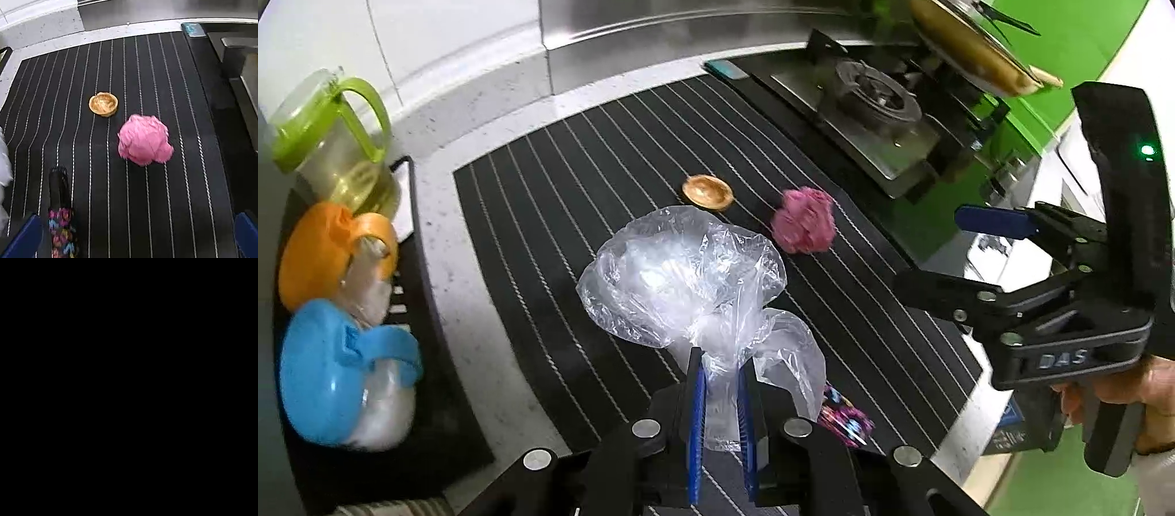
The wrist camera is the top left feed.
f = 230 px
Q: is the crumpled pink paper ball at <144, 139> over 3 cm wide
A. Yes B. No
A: A
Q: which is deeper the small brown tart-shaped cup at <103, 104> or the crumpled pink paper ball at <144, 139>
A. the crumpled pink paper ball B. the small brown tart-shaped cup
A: B
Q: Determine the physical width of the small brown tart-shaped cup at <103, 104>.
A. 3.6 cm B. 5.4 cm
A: A
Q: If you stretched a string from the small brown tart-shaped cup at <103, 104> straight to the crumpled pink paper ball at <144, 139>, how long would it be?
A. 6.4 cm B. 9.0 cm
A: B
